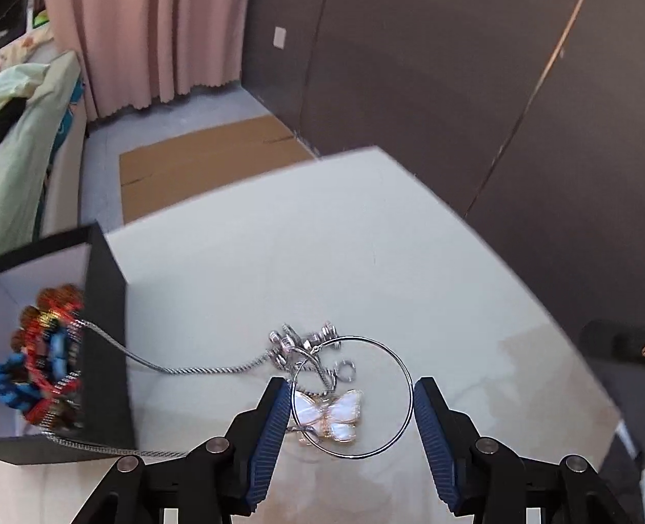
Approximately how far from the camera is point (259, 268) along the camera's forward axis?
0.681ft

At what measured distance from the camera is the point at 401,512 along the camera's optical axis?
120 mm

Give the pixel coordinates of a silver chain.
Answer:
[193, 369]

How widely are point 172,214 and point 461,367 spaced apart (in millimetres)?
239

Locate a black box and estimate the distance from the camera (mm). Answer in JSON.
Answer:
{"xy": [108, 395], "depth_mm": 113}

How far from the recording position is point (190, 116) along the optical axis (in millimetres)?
1241

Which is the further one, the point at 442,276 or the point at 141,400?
the point at 442,276

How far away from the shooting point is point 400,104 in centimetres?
69.6

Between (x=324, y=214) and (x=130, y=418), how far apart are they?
19.7 centimetres

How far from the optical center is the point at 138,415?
0.444 feet

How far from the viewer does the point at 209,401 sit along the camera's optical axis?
0.149 m

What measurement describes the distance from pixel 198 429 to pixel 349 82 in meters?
0.926

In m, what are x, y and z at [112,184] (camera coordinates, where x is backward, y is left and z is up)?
(-0.907, 0.735, 0.292)

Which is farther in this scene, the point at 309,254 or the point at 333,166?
the point at 333,166

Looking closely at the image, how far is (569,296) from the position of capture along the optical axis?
462mm

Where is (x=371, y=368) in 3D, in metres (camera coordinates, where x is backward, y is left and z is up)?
(-0.172, -0.028, -0.061)

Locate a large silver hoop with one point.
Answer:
(389, 349)

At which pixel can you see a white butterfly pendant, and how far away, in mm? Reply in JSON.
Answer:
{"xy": [332, 410], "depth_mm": 151}

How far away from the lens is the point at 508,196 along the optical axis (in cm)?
53.6

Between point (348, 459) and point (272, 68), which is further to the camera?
point (272, 68)

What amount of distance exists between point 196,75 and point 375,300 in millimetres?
1578
